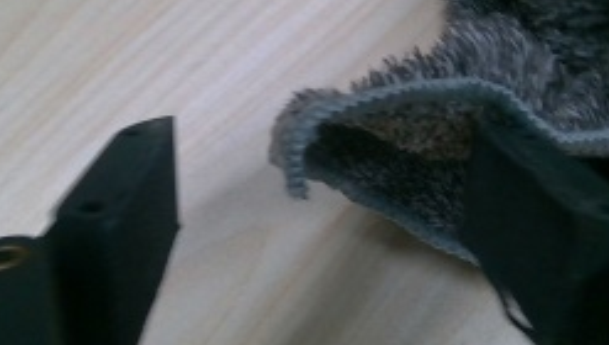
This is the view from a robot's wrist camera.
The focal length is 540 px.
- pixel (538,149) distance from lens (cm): 9.0
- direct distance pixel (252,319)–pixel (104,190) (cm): 8.5
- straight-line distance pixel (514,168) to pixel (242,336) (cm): 9.3
